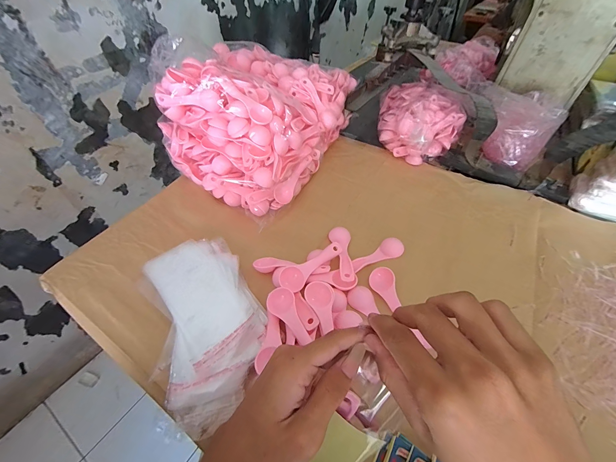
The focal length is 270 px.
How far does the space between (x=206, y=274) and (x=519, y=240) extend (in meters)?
0.51

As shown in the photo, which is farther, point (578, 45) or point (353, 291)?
point (578, 45)

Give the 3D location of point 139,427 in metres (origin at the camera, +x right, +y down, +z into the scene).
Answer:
(-0.635, 0.736, 1.025)

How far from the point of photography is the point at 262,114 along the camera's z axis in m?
0.44

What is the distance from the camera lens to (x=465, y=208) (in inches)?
19.94

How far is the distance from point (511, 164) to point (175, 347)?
0.71m

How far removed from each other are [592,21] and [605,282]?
537 mm

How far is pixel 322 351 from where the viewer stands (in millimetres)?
196

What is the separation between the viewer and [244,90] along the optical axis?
0.45m

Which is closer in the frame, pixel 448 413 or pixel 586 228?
pixel 448 413

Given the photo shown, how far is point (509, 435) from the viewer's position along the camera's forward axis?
0.423 ft

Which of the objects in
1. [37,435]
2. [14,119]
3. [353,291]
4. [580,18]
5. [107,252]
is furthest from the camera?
[37,435]

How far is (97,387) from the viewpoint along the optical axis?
109.8 cm

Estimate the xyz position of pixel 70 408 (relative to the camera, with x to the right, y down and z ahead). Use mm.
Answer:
(-920, 687, 1058)

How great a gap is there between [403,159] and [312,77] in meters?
0.26

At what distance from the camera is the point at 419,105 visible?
543 millimetres

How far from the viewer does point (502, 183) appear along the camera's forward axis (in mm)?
553

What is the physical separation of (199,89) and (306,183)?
0.787 feet

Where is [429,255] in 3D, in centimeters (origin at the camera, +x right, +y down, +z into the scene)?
(19.2, 3.8, 43.0)

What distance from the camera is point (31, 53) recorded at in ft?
2.17

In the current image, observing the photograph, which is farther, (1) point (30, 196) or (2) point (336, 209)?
(1) point (30, 196)

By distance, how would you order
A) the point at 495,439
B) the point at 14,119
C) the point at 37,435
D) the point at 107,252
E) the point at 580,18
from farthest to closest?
1. the point at 37,435
2. the point at 14,119
3. the point at 580,18
4. the point at 107,252
5. the point at 495,439

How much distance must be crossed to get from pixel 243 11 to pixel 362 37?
1116 millimetres
